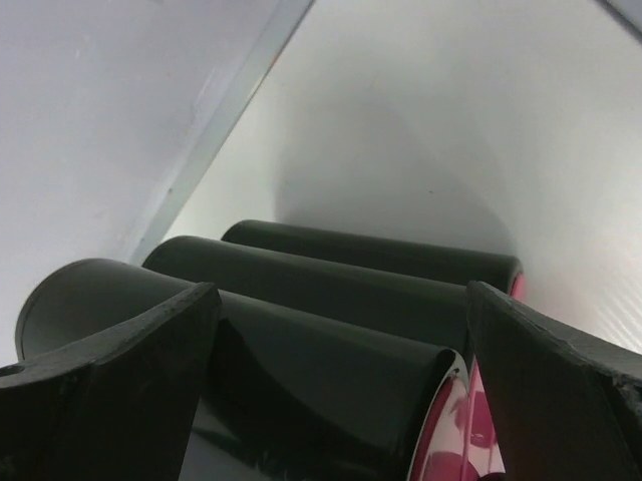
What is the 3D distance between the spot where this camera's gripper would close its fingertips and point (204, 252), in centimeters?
11.6

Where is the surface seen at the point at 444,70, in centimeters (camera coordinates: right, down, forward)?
(7.4, -10.2, 25.5)

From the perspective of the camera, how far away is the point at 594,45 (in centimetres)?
21.2

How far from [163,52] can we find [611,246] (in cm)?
28.9

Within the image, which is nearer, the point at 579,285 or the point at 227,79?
the point at 579,285

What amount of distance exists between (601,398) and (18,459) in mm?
90

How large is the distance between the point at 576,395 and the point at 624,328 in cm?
19.4

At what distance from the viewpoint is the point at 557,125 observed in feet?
0.748

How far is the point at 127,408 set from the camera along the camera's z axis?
91mm

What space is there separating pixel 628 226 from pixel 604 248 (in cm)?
1.6

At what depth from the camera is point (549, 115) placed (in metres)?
0.229

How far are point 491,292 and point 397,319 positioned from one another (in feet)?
0.193

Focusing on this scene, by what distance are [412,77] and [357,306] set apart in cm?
15.7

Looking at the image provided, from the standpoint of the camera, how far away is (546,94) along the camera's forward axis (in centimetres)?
22.8

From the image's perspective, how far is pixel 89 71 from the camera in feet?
0.850

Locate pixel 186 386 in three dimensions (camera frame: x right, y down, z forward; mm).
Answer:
(-37, 40, 121)

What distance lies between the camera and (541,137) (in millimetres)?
233

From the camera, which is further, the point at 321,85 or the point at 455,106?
the point at 321,85

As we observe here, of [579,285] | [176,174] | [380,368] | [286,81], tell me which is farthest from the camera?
[176,174]

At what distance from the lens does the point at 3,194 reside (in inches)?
11.58

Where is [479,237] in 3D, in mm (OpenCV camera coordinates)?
(99, -1, 263)

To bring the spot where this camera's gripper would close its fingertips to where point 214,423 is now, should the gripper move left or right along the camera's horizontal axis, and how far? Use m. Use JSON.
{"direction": "left", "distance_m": 0.038}

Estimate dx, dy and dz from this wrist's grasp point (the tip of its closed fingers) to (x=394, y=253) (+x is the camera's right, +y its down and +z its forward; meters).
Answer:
(0.036, -0.010, 0.095)

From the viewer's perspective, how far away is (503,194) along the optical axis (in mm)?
251

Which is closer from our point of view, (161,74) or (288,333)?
(288,333)

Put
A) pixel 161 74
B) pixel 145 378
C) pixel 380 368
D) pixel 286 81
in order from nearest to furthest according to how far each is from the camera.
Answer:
pixel 145 378 < pixel 380 368 < pixel 161 74 < pixel 286 81

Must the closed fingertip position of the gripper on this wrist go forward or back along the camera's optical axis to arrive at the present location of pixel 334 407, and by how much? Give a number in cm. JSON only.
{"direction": "back", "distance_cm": 3.0}
